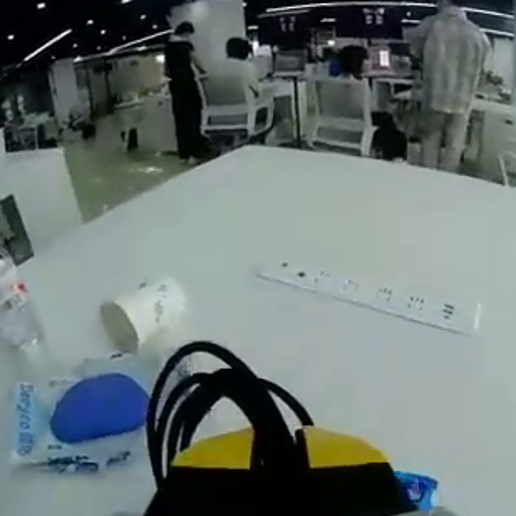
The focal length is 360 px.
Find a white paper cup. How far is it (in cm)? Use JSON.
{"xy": [141, 314], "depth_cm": 33.9}
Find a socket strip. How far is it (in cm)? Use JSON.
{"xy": [449, 314], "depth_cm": 39.1}
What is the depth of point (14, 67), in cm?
337.7
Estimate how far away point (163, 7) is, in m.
3.618
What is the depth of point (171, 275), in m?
0.494
